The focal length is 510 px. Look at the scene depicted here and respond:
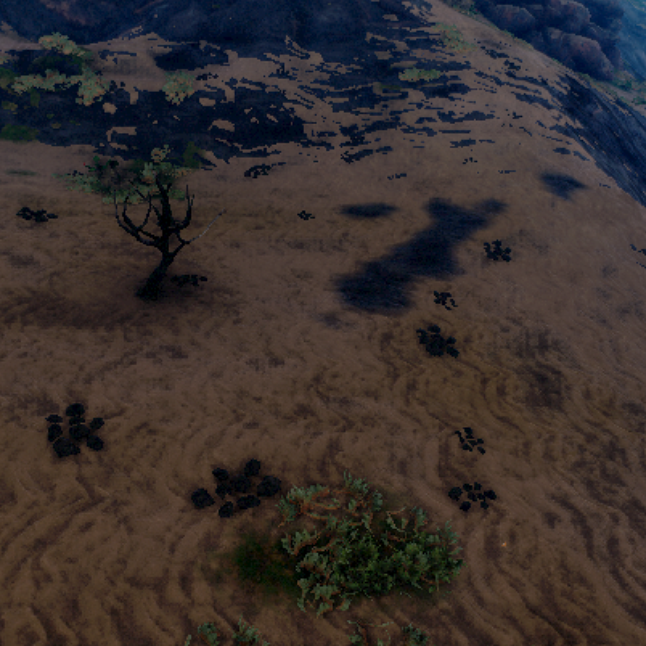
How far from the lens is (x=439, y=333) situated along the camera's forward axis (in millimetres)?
9040

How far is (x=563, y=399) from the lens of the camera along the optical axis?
7.90m

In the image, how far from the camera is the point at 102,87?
55.7 ft

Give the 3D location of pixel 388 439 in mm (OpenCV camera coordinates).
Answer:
(784, 1465, 6292)

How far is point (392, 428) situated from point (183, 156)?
12.0 meters

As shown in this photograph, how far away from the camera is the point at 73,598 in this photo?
12.2 ft

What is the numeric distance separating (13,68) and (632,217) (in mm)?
19254

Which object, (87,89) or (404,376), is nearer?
(404,376)

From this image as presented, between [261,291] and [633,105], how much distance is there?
28219 millimetres

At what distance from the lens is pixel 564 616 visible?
452 cm

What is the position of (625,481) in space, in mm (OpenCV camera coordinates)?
(3711, 1991, 6457)

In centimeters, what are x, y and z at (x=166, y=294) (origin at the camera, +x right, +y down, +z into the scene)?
(-271, -44, 874)

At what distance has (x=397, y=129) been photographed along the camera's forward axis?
16.9 m

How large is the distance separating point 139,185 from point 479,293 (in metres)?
9.01

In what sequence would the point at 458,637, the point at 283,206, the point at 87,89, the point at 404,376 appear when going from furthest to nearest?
the point at 87,89 → the point at 283,206 → the point at 404,376 → the point at 458,637

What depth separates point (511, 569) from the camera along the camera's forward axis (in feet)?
15.9

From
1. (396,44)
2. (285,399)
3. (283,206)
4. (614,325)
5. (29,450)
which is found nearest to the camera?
(29,450)

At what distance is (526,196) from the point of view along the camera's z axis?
46.7ft

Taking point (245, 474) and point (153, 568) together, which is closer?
point (153, 568)

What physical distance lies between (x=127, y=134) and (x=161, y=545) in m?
14.7

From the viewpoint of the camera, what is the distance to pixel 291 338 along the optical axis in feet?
26.8

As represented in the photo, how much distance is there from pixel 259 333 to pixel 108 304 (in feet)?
8.07

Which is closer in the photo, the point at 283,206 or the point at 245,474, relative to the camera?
the point at 245,474
